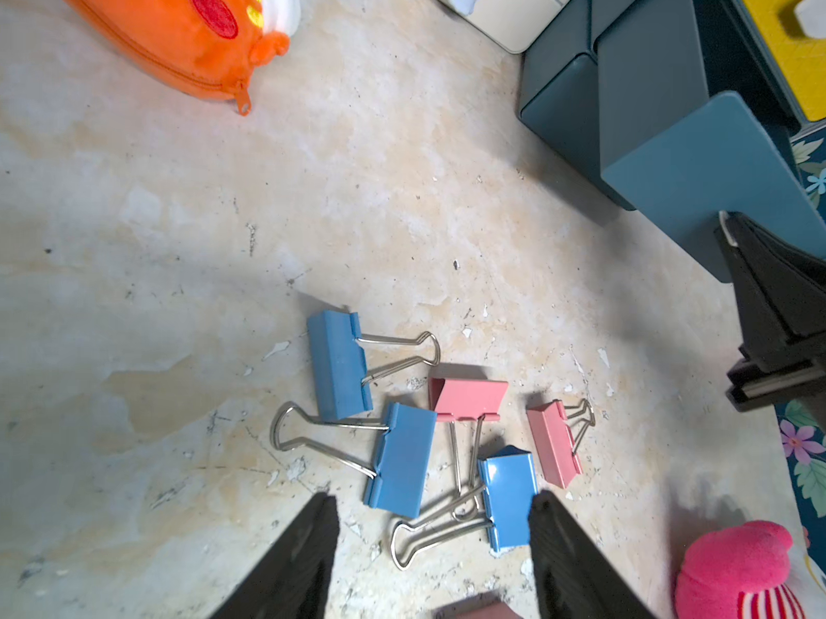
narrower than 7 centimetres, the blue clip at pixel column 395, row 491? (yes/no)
Yes.
